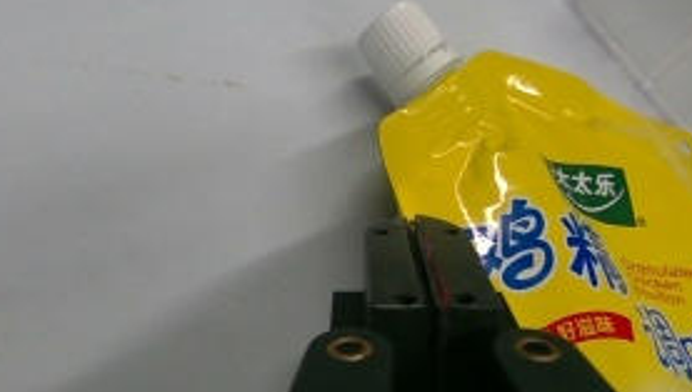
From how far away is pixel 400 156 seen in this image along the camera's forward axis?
170 millimetres

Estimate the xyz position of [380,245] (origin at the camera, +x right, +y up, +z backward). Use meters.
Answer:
(0.007, -0.010, -0.110)

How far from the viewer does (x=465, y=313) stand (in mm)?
80

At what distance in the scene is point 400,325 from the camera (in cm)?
8.1

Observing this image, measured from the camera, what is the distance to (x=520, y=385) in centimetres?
6.4

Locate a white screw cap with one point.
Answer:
(403, 48)

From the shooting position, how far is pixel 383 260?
9.8 centimetres

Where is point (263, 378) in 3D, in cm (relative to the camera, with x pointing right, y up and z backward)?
(-2.3, -5.1, -14.8)

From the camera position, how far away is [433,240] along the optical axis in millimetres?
110

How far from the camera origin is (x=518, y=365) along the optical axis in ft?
0.222

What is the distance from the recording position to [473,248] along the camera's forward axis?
0.105 meters
